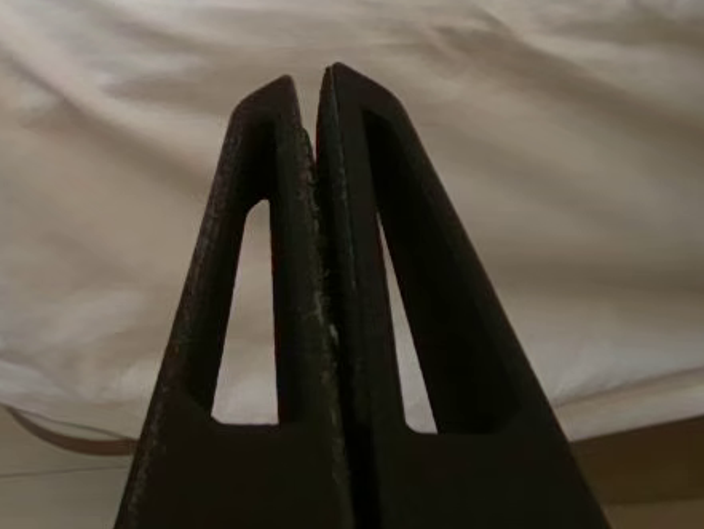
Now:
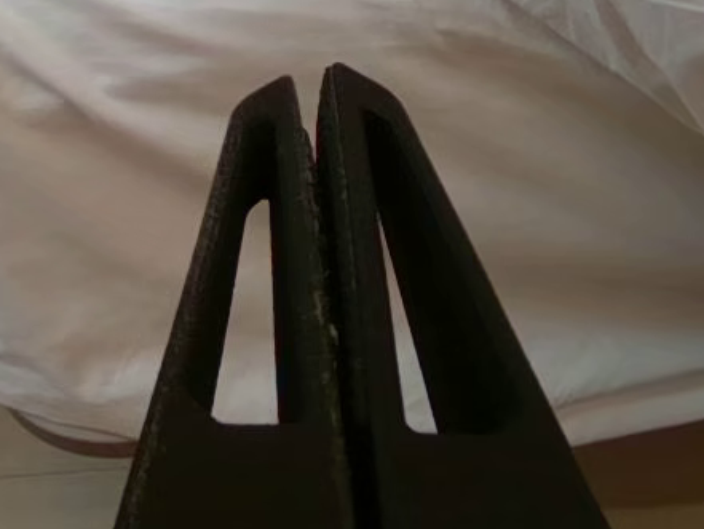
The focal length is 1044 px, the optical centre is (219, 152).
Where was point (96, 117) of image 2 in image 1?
[94, 116]
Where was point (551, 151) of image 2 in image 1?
[548, 148]
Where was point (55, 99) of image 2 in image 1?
[52, 98]
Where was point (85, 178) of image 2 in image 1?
[82, 176]
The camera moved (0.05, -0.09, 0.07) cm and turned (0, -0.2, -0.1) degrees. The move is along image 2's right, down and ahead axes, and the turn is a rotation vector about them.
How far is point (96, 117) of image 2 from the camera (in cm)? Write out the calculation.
Match in image 1: (94, 116)
Lens distortion: small
With the camera's turn undone = (94, 116) rotated by (0, 0.2, 0.1) degrees = (98, 116)
Shift in x = 98 - 96 = 2 px, too small to triangulate
Depth ≈ 44.3 cm
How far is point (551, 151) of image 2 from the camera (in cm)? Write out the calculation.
Match in image 1: (548, 148)
Lens distortion: small
With the camera's turn undone = (548, 148) rotated by (0, 0.2, 0.1) degrees = (552, 149)
Shift in y = 149 - 151 = -2 px, too small to triangulate
Depth ≈ 45.1 cm
